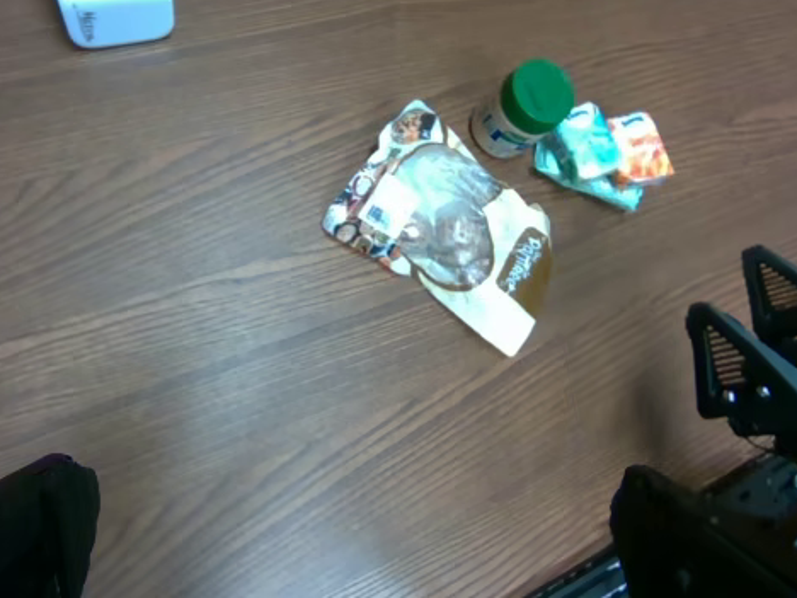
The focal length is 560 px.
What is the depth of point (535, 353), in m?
0.552
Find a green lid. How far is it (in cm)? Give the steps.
Location: (537, 89)
Opposite edges: (513, 72), (561, 120)
Size in the image = sqrt((561 - 513)^2 + (120 - 72)^2) = 68 px
Actual size: about 6.3 cm
Distance from the camera = focal length * actual size / size in the image = 560 * 6.3 / 68 = 51.9 cm
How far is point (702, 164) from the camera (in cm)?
66.2
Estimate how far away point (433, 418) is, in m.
0.511
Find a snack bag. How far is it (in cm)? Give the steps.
Location: (423, 213)
Opposite edges: (367, 162), (546, 285)
Size in the image = sqrt((546 - 367)^2 + (285 - 162)^2) = 217 px
Actual size: about 20.7 cm
Distance from the camera = focal length * actual size / size in the image = 560 * 20.7 / 217 = 53.4 cm
